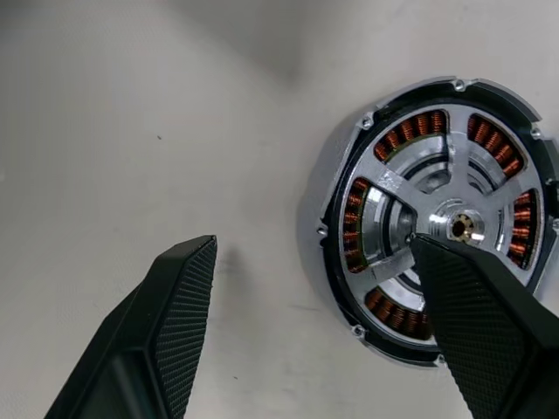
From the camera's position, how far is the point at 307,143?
0.127 meters

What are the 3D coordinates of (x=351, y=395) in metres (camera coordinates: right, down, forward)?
(0.031, 0.076, 0.142)

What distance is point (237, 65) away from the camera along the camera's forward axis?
0.120m

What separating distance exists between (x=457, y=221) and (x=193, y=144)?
0.309 feet

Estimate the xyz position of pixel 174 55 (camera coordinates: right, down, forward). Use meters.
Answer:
(-0.034, -0.052, 0.114)

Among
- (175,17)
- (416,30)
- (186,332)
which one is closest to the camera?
(186,332)

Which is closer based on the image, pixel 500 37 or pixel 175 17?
pixel 175 17

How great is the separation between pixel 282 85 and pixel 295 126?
0.015m

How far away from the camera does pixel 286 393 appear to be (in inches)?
5.36

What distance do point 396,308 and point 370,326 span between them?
0.038 ft

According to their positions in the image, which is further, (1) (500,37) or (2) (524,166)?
(1) (500,37)

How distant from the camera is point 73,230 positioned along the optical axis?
0.112 meters

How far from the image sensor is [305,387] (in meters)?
0.138

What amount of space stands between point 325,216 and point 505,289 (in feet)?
0.207

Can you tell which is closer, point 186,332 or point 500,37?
point 186,332

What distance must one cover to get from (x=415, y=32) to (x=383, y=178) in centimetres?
6.7

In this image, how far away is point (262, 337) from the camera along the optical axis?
13.0 cm

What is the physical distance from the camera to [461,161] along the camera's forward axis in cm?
11.8

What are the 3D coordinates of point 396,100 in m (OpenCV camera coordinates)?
(0.041, -0.037, 0.116)

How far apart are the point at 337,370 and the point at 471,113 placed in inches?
4.29

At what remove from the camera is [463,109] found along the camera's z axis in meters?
0.118

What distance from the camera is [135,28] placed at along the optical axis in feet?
0.362

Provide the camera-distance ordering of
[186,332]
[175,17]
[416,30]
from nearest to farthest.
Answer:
[186,332] < [175,17] < [416,30]
